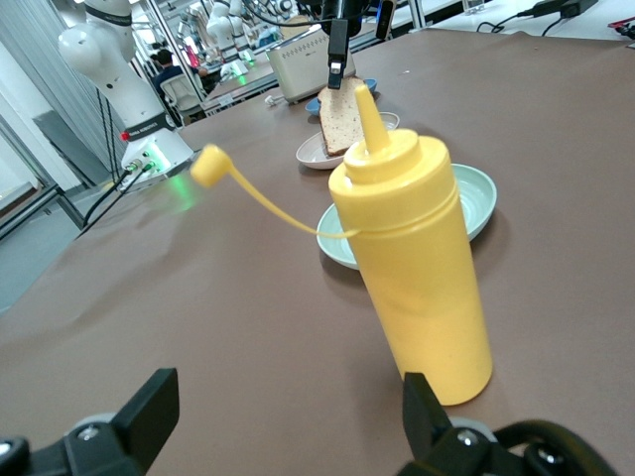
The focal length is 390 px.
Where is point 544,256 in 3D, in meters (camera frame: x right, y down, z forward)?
(0.192, 0.014, 0.327)

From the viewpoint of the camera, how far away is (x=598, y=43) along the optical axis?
703 millimetres

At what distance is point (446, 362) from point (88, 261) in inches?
28.80

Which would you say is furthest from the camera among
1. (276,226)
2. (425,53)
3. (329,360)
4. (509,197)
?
(425,53)

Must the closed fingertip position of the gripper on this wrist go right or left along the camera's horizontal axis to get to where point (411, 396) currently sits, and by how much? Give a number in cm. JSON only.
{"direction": "right", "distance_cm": 4.3}

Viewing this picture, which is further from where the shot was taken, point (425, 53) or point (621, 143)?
point (425, 53)

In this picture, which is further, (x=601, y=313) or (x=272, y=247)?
(x=272, y=247)

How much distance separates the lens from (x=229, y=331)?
0.401 m

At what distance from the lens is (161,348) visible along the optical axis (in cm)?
42.0

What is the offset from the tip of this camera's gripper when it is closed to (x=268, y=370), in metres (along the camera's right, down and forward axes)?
(-0.034, 0.055, 0.173)

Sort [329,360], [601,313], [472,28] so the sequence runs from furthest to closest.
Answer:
[472,28] → [329,360] → [601,313]

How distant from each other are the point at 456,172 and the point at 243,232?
0.318 meters

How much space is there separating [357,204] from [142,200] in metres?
0.896

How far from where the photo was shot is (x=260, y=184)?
733 mm

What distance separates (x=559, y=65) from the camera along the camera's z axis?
681mm

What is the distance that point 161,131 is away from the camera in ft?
3.501

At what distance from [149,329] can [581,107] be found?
2.092 feet

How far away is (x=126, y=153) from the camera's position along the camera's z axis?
1.084m

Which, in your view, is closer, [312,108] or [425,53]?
[312,108]

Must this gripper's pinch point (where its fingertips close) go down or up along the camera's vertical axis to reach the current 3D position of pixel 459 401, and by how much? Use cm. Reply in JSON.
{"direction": "down", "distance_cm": 4.4}

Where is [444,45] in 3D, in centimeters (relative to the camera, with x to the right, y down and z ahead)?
(38.0, -59.6, 116.6)

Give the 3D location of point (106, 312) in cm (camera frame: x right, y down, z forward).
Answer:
(-29.8, 10.3, 53.4)

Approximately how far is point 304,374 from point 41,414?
0.304 meters

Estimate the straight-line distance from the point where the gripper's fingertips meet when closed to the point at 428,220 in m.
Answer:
0.091

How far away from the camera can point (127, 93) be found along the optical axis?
1002mm

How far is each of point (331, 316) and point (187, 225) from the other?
43.2 centimetres

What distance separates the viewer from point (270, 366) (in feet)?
1.112
